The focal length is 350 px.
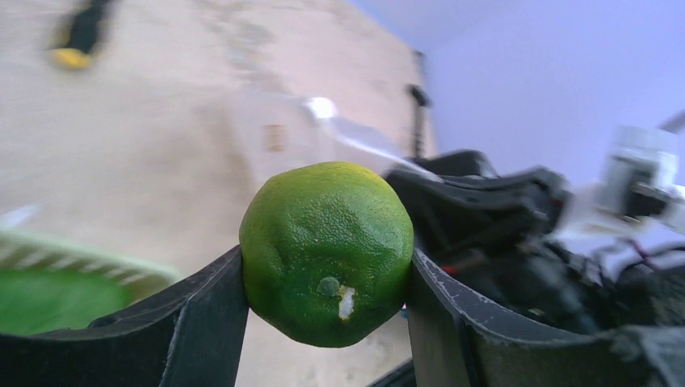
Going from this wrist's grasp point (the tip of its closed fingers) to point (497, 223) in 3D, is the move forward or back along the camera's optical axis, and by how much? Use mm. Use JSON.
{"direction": "forward", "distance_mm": 79}

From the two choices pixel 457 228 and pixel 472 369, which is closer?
pixel 472 369

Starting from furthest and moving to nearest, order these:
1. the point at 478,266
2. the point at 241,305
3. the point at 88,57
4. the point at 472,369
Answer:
the point at 88,57
the point at 478,266
the point at 241,305
the point at 472,369

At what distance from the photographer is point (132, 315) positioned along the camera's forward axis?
0.246ft

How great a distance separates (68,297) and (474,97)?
0.89 metres

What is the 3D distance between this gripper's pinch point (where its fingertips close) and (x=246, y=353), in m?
0.28

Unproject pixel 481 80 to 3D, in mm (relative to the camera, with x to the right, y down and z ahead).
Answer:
(338, -290, 874)

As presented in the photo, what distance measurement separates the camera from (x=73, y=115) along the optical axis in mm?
301

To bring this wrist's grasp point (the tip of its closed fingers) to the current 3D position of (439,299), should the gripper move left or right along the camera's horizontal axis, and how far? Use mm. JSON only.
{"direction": "right", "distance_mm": 31}

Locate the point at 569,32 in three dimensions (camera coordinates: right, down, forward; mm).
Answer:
(487, -357, 756)

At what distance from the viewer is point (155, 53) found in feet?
1.24

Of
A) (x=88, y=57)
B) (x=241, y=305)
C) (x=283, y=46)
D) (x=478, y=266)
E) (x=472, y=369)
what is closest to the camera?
(x=472, y=369)

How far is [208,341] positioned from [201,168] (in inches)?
12.77

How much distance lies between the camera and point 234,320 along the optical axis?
115 mm

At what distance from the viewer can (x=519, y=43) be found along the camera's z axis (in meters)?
0.82

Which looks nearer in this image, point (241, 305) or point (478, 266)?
point (241, 305)

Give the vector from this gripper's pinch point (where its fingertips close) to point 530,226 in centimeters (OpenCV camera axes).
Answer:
(11.8, -0.5, 6.1)

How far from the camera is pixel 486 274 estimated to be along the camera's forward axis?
0.24 meters

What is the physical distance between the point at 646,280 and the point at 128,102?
440 millimetres

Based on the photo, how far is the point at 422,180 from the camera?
10.56 inches

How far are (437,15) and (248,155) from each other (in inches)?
26.52

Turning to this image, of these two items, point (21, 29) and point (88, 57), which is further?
point (88, 57)

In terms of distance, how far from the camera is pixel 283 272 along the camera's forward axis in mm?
113

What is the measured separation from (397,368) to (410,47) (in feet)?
2.65

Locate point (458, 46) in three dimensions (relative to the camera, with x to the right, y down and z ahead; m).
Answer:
(0.294, -0.393, 0.916)

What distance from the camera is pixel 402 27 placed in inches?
34.62

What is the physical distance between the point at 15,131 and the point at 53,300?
149 millimetres
